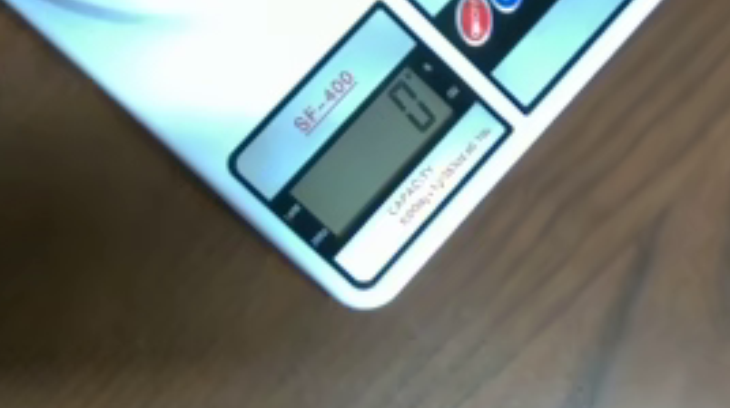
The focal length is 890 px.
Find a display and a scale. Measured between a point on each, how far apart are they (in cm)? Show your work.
Display: at (407, 115), depth ≈ 26.3 cm
Scale: at (347, 72), depth ≈ 26.0 cm
Gap in the image plane ≈ 2.1 cm
Depth gap = 26.3 − 26.0 = 0.3 cm
Straight-line distance = √(gap in the image plane² + depth gap²) = √(2.1² + 0.3²) = 2.1 cm
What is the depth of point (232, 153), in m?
0.254
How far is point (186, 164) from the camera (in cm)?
27.5
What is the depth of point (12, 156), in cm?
27.0
